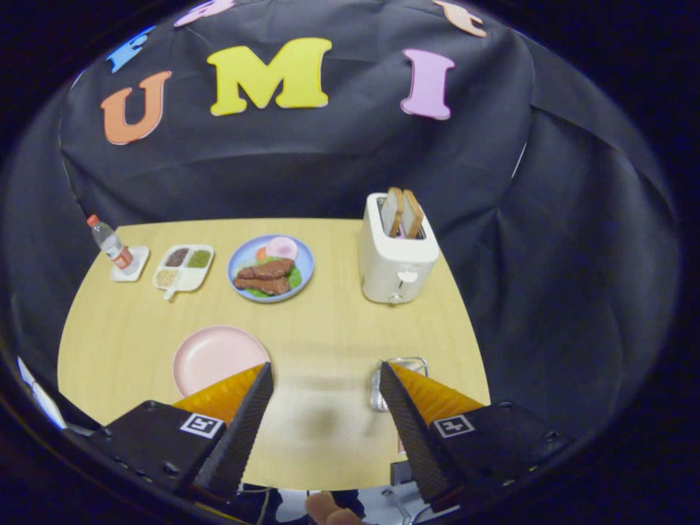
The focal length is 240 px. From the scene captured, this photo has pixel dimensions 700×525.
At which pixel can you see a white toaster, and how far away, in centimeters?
(395, 257), 40.4 centimeters

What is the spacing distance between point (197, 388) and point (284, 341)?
210 millimetres

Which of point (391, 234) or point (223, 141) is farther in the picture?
point (223, 141)

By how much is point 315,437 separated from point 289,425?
0.163ft

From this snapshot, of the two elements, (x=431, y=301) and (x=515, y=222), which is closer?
(x=431, y=301)

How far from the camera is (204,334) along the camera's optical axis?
377 millimetres

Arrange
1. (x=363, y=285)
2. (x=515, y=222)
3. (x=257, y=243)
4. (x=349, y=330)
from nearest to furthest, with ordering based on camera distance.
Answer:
(x=349, y=330) < (x=363, y=285) < (x=257, y=243) < (x=515, y=222)

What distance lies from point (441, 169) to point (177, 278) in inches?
35.16

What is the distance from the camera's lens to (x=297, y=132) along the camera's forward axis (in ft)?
1.890

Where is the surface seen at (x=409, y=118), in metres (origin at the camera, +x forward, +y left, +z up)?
(0.573, -0.191, 0.508)

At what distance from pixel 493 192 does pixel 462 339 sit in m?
0.688

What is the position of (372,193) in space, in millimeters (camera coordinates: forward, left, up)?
(780, -82, 273)

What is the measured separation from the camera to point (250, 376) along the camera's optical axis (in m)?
0.116

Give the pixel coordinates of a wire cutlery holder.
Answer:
(402, 362)

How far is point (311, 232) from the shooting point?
25.97 inches

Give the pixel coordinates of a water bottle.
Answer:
(110, 244)

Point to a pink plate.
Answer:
(211, 356)

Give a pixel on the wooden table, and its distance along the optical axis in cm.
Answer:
(313,328), 45.1 cm

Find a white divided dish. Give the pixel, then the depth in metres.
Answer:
(184, 267), 0.488 metres

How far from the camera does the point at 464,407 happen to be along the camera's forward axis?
78 millimetres

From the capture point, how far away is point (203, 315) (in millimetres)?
424

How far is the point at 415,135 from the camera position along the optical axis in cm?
62.4

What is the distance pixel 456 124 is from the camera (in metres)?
0.577
